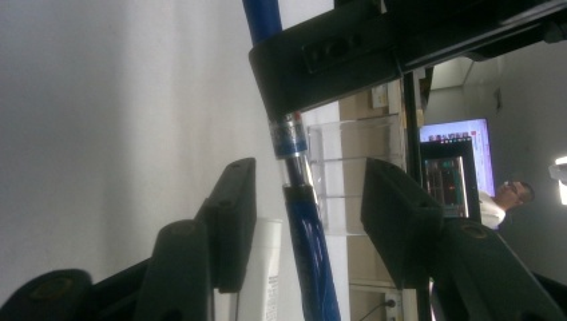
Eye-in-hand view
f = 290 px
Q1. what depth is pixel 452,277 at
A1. 6.2cm.

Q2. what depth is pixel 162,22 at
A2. 14.2cm.

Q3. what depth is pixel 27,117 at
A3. 8.8cm.

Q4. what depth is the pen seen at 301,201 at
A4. 9.6cm.

